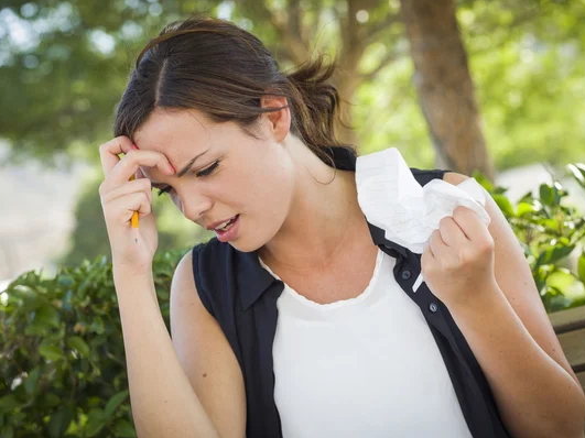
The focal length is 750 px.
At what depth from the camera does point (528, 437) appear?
199 centimetres

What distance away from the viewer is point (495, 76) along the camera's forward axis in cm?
1323

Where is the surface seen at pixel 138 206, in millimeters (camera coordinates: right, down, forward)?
(-406, -33, 1969)

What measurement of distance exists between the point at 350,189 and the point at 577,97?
1523 cm

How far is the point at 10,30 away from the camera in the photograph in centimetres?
741

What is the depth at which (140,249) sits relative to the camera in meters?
2.01

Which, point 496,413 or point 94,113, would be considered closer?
point 496,413

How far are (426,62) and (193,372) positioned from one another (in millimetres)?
3796

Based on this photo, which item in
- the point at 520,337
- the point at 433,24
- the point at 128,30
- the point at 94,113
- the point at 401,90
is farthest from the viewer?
the point at 401,90

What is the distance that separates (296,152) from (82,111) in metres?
8.15

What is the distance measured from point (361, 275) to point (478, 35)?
7.85 meters

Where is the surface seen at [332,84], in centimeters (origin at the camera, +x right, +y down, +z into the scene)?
(13, -45, 252)

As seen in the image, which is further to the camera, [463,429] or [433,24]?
[433,24]

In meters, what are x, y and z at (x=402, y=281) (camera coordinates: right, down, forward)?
(0.30, 0.17, 2.08)

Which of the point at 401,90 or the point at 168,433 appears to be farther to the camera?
the point at 401,90

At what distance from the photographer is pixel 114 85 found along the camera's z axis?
9.04 m

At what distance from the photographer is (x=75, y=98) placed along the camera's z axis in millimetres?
9463

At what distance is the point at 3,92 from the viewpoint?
7941 mm

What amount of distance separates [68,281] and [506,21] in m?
7.78

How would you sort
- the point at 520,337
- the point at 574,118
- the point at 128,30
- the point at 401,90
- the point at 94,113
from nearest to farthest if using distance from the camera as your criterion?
the point at 520,337 < the point at 128,30 < the point at 94,113 < the point at 401,90 < the point at 574,118

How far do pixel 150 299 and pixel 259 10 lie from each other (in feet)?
22.6

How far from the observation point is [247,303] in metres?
2.18

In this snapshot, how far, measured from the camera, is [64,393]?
256cm
